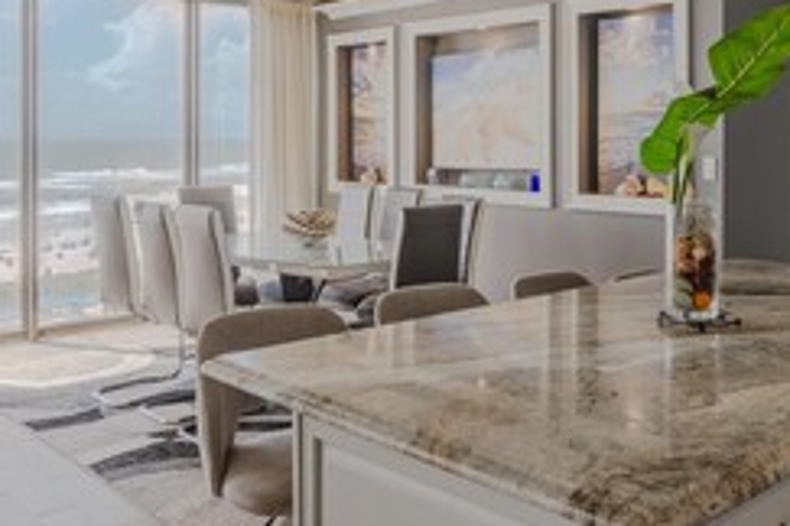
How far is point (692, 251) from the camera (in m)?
2.084
